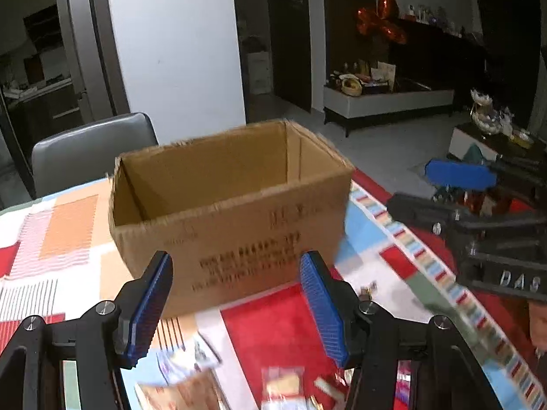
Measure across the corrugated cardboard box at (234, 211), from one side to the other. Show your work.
True span ≈ 20.2 cm
Opposite edges: (217, 134), (253, 293)
Span in pixels = √((253 − 217)² + (293 − 134)²) = 163 px
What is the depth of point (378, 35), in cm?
207.9
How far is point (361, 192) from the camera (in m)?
0.451
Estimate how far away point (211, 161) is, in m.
0.353
